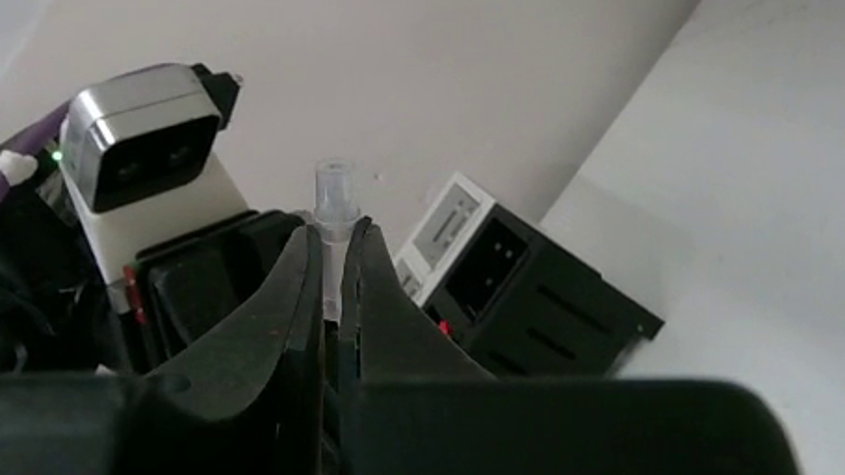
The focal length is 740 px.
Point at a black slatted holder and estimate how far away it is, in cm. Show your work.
Position in the image: (561, 318)
Edges: (457, 258), (610, 370)
Size in pixels = √((610 − 457)² + (370 − 258)²) = 190 px
True size ≈ 15.1 cm
Depth = focal length × true size ÷ size in pixels = 740 × 15.1 ÷ 190 = 58.8 cm
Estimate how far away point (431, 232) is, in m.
0.726
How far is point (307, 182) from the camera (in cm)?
79.8
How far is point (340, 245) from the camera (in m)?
0.130
